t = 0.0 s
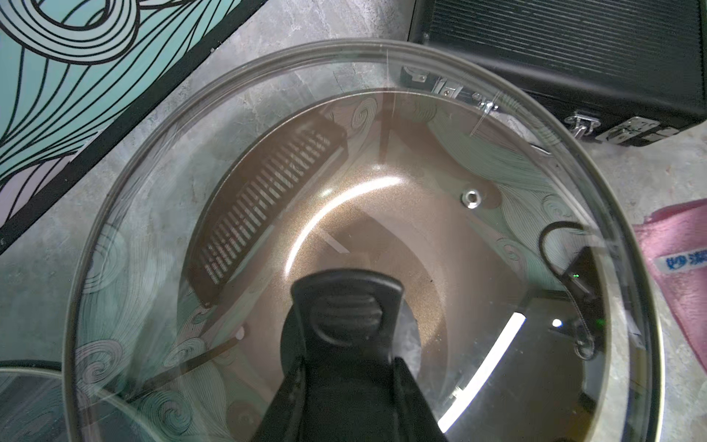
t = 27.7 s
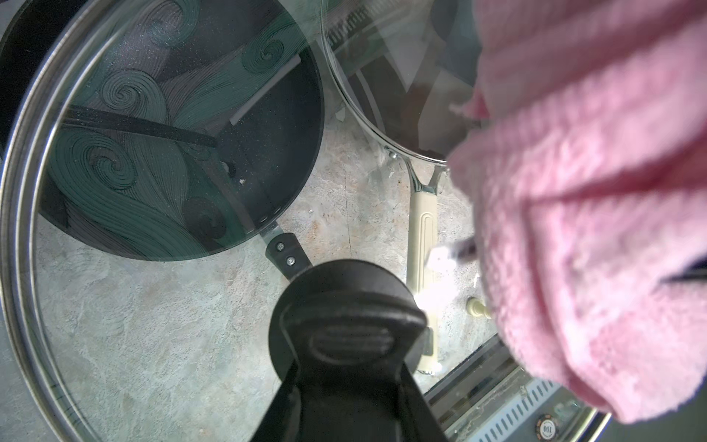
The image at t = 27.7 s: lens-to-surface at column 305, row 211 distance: 0.35 m.
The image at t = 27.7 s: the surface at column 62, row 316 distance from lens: 0.30 m.
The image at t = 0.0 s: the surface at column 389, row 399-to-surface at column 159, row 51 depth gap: 0.21 m.
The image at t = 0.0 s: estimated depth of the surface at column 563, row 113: 0.27 m.
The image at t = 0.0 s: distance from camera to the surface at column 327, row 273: 0.08 m.
